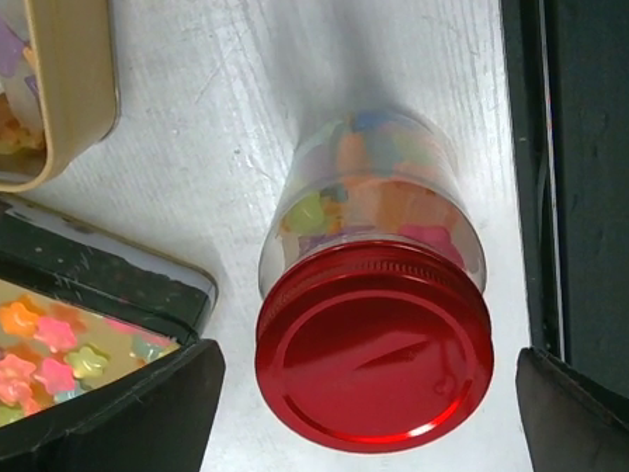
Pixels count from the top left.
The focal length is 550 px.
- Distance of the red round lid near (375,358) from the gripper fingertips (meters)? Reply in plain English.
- The distance separating the red round lid near (375,358) from the fingertips is 0.010 meters.
